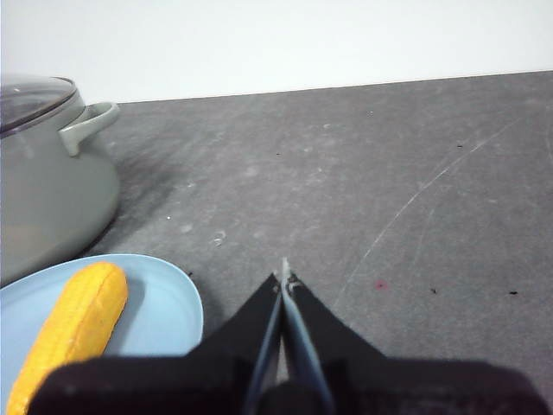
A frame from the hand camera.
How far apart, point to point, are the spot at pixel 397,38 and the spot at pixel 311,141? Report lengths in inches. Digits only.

11.3

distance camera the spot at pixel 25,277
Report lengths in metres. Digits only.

0.323

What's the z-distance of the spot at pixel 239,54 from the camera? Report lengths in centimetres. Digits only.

74.4

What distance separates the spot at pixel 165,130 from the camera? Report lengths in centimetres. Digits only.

66.0

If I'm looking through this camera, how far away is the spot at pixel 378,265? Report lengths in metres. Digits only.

0.315

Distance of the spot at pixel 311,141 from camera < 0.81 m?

yes

